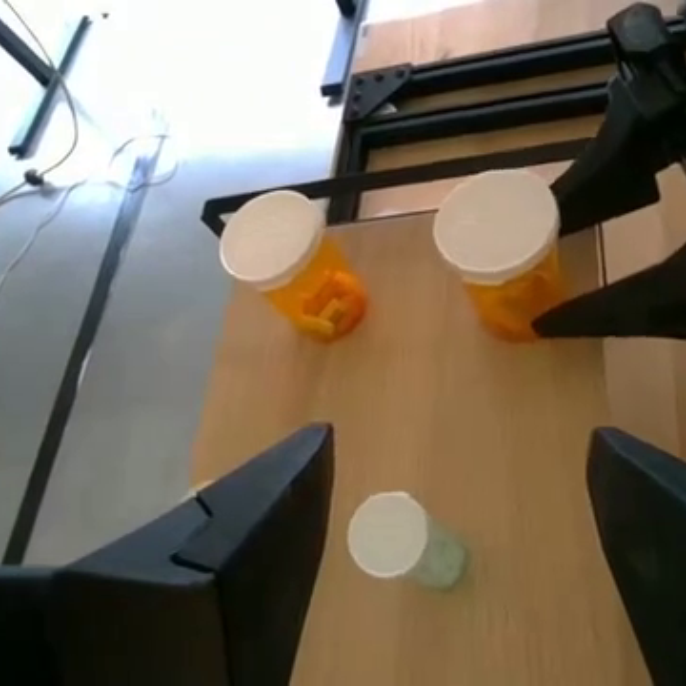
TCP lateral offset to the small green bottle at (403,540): Left: 1.2 centimeters
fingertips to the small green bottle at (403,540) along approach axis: 7.1 centimeters
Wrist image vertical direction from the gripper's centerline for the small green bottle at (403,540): Down
